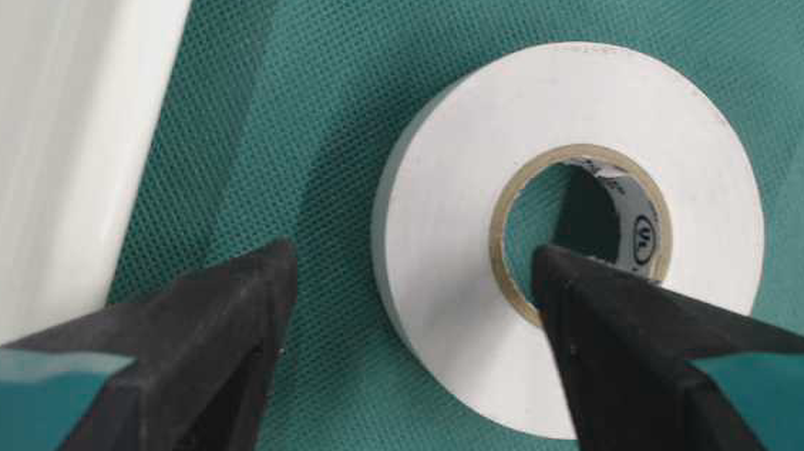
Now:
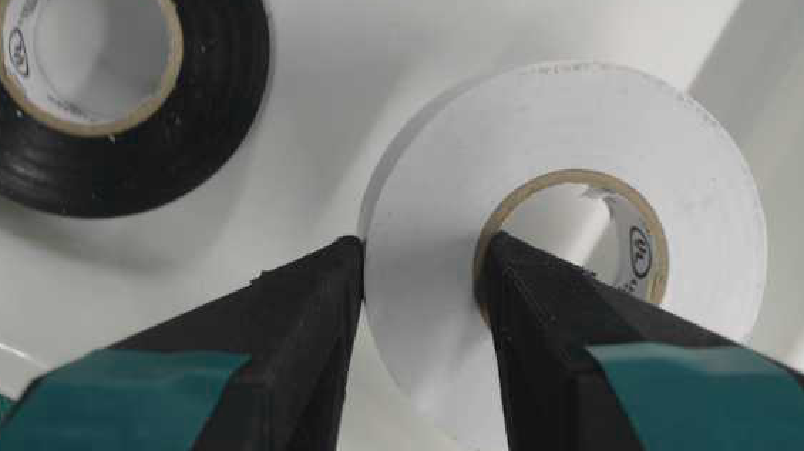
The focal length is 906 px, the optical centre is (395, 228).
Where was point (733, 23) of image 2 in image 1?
out of view
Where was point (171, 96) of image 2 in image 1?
out of view
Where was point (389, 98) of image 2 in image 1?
out of view
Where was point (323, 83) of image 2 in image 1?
out of view
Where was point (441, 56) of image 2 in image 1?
out of view
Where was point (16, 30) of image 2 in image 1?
out of view
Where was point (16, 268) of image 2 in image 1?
out of view
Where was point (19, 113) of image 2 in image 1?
out of view
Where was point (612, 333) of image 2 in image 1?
on the gripper
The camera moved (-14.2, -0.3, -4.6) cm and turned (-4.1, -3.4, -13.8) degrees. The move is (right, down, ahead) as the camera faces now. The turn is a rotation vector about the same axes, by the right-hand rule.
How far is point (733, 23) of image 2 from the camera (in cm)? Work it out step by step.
Same point in image 1: out of view, so can't triangulate
Depth by eye ≈ 21.0 cm
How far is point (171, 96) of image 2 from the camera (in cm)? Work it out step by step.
Same point in image 1: out of view, so can't triangulate
Depth by eye ≈ 18.2 cm
